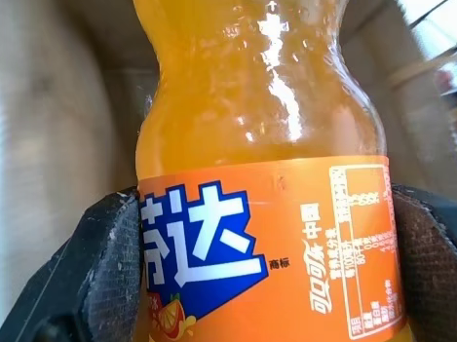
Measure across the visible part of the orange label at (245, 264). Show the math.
Physical size ≈ 5.2 cm
Opposite edges: (146, 274), (396, 251)
Apparent size = √((396 - 146)² + (274 - 251)²) = 251 px
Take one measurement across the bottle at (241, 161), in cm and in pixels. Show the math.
Physical size ≈ 5.6 cm
Opposite edges: (136, 169), (385, 152)
Apparent size = √((385 - 136)² + (169 - 152)²) = 250 px
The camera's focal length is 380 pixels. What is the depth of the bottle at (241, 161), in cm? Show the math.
Depth = focal length × physical size / apparent size = 380 × 5.6 / 250 = 8.5 cm
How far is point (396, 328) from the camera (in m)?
0.074
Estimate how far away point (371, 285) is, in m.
0.072
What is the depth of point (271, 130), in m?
0.077
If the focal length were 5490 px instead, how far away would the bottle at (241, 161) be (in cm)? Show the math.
Depth = focal length × physical size / apparent size = 5490 × 5.6 / 250 = 123.0 cm
